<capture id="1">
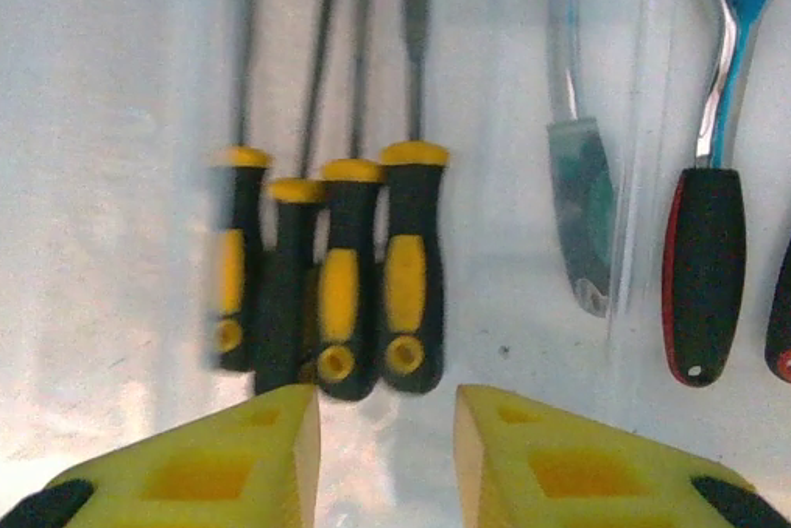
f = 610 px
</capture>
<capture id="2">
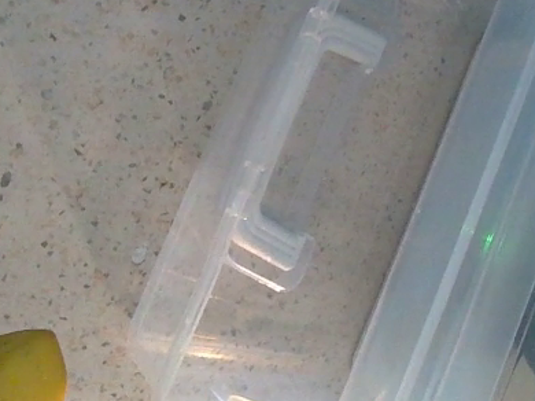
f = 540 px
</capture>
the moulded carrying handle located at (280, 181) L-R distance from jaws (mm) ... left: 17
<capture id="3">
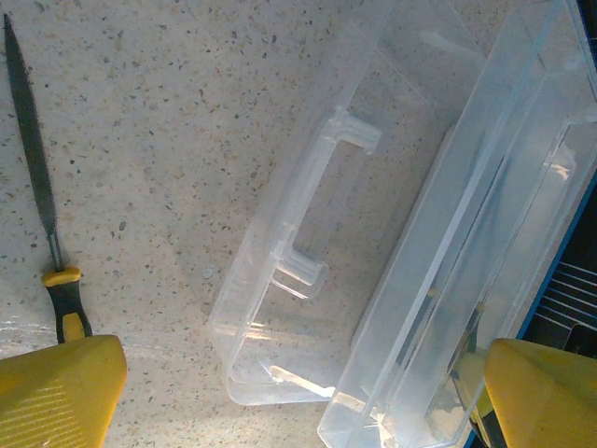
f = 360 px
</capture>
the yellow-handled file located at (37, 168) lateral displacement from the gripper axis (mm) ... left: 124
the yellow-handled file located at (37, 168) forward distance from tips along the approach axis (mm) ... 91
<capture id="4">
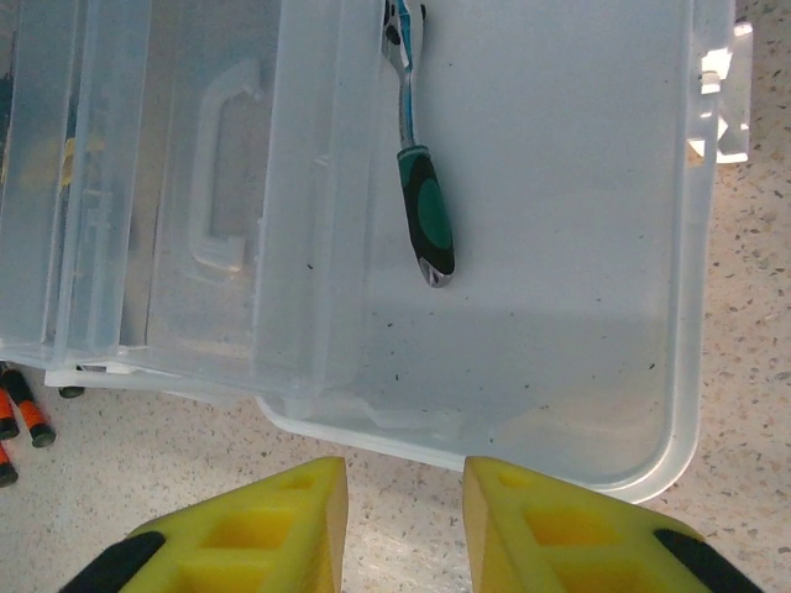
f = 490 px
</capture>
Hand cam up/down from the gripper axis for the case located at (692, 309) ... up
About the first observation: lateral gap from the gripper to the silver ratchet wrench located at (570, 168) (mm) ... right: 60
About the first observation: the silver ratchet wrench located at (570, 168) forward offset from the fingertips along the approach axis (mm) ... 112
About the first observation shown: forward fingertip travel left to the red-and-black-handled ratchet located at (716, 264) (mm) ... 86
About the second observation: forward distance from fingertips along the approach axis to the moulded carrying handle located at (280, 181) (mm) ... 172
